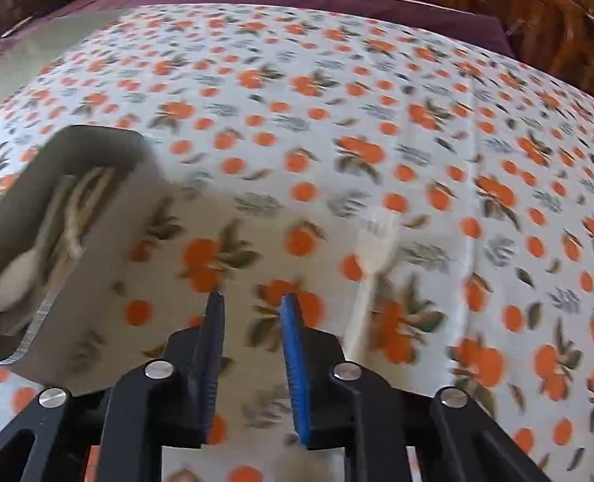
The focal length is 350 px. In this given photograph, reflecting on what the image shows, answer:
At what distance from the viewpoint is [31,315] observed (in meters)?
0.218

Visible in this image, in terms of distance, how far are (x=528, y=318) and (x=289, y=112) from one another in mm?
300

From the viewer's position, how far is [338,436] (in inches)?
2.65

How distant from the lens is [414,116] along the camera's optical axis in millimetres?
352

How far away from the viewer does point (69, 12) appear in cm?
102.0

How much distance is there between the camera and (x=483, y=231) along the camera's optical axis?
26.9cm

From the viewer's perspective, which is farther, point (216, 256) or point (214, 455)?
point (216, 256)

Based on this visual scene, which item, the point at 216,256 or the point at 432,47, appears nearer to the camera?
the point at 216,256

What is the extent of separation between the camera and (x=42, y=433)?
48 millimetres

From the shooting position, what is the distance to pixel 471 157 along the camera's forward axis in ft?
1.045

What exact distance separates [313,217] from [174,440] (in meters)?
0.224

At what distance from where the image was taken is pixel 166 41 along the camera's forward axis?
0.473 metres

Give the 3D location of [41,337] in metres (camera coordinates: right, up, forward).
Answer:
(-0.150, -0.062, 0.163)

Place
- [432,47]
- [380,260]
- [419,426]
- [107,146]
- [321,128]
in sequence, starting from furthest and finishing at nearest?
[432,47]
[321,128]
[107,146]
[380,260]
[419,426]

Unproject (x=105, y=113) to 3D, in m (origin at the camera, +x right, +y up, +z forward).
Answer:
(-0.233, 0.156, 0.362)

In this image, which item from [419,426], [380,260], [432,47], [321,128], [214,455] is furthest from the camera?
[432,47]

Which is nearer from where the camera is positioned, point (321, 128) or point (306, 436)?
point (306, 436)

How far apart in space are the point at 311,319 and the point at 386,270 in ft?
0.219

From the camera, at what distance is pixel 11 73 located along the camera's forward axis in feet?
1.578

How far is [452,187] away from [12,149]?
52.0 cm

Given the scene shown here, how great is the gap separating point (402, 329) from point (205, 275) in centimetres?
14.4

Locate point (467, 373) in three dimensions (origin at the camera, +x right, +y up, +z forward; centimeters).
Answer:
(11.7, -9.0, 20.5)

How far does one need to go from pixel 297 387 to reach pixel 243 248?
7.26 inches
